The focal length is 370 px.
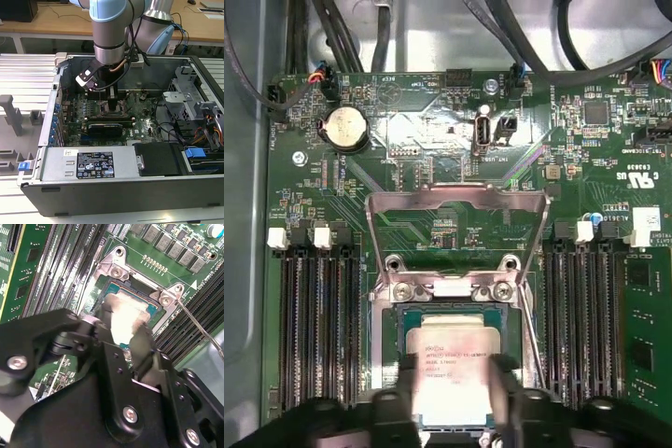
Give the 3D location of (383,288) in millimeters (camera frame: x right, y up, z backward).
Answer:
(-31, -30, -173)

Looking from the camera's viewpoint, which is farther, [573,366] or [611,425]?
[573,366]

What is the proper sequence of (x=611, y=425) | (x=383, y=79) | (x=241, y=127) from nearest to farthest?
(x=611, y=425)
(x=241, y=127)
(x=383, y=79)

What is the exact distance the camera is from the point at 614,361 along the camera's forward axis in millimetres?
172

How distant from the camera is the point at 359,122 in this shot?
0.176 metres

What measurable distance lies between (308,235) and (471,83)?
0.355 feet

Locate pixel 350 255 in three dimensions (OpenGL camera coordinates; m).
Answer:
(-0.046, -0.015, -0.172)

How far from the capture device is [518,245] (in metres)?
0.179

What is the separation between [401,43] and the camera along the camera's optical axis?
0.202 meters

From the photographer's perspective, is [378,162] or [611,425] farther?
[378,162]

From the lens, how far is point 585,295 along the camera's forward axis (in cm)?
17.5

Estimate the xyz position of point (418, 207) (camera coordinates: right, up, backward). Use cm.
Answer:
(-1.4, 0.8, -17.9)

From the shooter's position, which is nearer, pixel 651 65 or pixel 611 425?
pixel 611 425

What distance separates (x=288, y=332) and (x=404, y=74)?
0.452ft

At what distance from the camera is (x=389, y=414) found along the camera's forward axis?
100 mm

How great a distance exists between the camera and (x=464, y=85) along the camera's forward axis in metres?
0.185

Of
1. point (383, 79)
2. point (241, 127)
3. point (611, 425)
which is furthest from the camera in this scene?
point (383, 79)

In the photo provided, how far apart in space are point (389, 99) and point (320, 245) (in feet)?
0.263

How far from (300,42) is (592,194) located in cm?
17.5

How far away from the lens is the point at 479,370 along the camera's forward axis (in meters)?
0.162

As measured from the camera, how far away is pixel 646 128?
176 mm

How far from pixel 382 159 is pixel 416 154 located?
0.055 feet

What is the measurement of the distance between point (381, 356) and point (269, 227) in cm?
8.2
